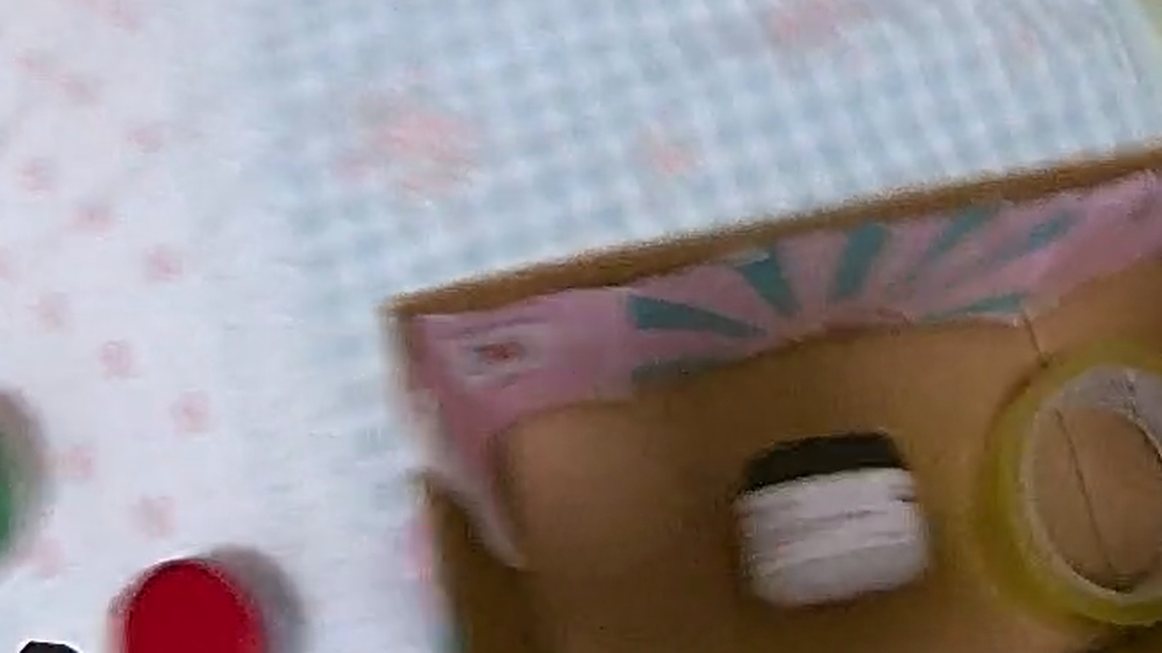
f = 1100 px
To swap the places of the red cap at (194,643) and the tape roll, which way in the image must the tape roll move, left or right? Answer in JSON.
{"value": "left"}

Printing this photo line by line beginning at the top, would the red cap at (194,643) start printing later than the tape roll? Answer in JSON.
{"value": "yes"}

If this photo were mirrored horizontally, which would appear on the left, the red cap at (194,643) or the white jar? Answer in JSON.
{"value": "the white jar"}

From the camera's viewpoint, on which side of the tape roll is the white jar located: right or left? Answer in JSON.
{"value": "left"}

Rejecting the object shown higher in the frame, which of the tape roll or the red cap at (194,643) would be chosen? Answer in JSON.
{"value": "the red cap"}

